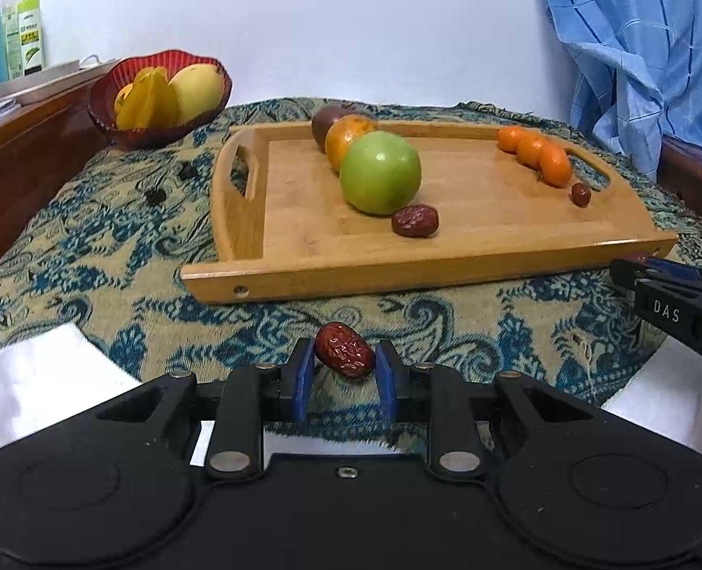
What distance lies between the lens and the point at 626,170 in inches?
18.65

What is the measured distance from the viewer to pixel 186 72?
0.431m

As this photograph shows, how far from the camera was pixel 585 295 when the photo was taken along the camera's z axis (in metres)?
0.239

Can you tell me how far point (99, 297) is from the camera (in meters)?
0.220

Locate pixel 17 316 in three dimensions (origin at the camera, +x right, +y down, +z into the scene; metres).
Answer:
(-0.235, 0.028, 0.202)

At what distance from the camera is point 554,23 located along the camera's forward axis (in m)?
0.586

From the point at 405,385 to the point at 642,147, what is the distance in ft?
2.446

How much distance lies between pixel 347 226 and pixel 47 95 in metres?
0.482

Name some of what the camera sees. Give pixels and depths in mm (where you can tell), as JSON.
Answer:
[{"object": "wrinkled red date", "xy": [344, 356], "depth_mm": 155}, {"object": "dark purple fruit", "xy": [326, 116]}, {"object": "wooden tray", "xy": [480, 258], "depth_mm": 225}, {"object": "orange fruit", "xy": [346, 138]}, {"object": "green apple", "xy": [380, 172], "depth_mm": 254}, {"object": "red bowl", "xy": [159, 100], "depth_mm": 406}]

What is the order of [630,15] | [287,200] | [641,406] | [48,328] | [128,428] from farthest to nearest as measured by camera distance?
[630,15] → [287,200] → [48,328] → [641,406] → [128,428]

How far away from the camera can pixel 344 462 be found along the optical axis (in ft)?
0.212

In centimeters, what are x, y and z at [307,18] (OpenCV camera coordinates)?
(-8.2, -49.8, 60.7)

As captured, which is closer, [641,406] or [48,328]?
[641,406]

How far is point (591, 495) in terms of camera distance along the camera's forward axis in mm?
47

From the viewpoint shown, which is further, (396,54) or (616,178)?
(396,54)

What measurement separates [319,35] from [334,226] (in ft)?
1.846

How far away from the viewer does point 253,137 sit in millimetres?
364

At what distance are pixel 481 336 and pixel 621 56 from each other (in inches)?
27.28
